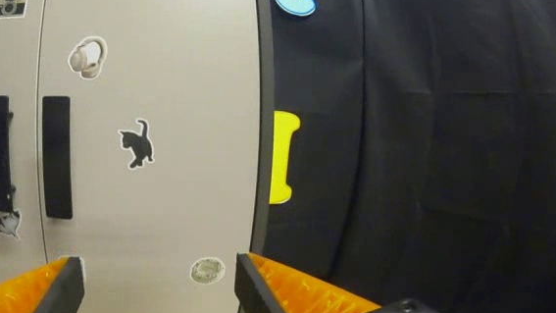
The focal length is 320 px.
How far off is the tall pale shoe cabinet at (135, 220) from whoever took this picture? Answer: 29.5 cm
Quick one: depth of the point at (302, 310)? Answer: 10.5 cm
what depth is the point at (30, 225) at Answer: 26.2 cm
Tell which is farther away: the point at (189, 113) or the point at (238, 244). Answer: the point at (238, 244)
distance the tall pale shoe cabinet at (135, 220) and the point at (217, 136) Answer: 13.0 cm
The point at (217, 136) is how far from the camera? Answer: 30.5 cm
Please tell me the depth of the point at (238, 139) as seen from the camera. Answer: 31.2 cm
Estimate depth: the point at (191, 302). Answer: 33.7 cm
